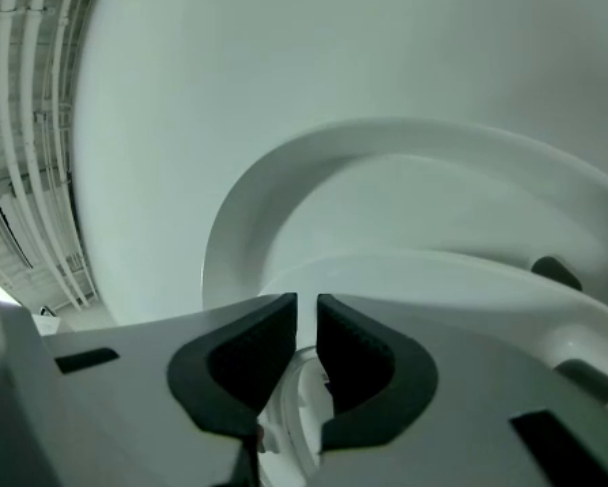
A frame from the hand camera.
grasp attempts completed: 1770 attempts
<question>If you measured from the camera, how much farther would the point at (274, 136) be than the raised toilet seat near (465, 148) (cm)? Round it.</question>
<answer>7 cm</answer>
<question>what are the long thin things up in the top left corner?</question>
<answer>they look like white pipes running along the ceiling.</answer>
<question>what depth is the point at (297, 181) at
Report lengths in cm. Round it.</question>
<answer>16 cm</answer>
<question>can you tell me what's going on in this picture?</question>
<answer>a gripper with black fingertips is close up to smooth, curved white surfaces that look like part of a toilet, with ceiling pipes showing at the left.</answer>
<question>depth of the point at (418, 250)
Report lengths in cm. Round it.</question>
<answer>12 cm</answer>
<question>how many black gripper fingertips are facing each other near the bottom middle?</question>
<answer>two fingertips</answer>
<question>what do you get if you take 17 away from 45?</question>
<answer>you get 28.</answer>
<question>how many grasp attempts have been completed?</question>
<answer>1770 grasp attempts have been completed.</answer>
